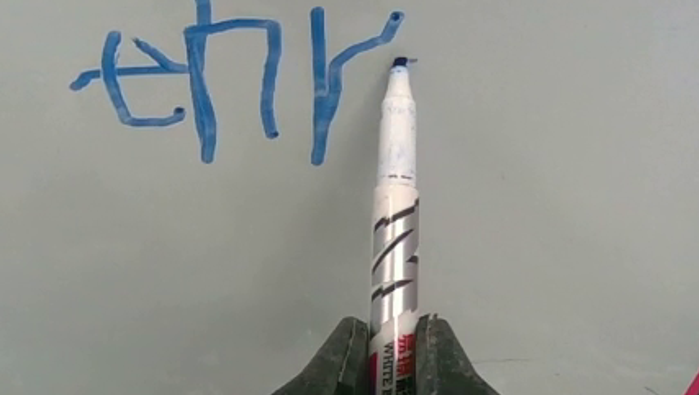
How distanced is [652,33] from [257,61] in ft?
0.301

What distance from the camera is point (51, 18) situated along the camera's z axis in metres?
0.151

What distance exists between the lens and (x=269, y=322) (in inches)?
9.13

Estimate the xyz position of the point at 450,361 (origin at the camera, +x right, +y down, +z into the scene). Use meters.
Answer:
(0.016, 0.026, 0.112)

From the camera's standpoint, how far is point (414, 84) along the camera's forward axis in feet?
0.555

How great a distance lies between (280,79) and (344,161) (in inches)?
1.16

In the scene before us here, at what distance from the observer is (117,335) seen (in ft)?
0.750

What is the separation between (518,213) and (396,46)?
70 millimetres

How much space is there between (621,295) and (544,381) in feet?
0.196

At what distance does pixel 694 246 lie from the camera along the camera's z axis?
0.224m

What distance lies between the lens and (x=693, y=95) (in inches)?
6.99

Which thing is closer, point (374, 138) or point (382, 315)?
point (382, 315)

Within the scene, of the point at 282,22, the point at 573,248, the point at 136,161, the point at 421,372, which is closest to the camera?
the point at 421,372

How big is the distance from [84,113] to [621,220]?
151 mm

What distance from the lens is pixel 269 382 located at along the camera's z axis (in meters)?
0.260

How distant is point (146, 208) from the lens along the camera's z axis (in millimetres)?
191

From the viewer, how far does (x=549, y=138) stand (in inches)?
7.27

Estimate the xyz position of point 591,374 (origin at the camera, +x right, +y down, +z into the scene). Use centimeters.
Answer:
(10.1, 7.3, 28.2)

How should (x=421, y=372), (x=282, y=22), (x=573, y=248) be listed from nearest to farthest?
1. (x=421, y=372)
2. (x=282, y=22)
3. (x=573, y=248)

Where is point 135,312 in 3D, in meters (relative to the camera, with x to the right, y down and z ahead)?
(-0.064, 0.035, 0.221)

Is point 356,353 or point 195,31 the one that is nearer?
point 356,353

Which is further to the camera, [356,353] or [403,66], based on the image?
[403,66]

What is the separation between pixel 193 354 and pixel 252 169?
0.087 meters
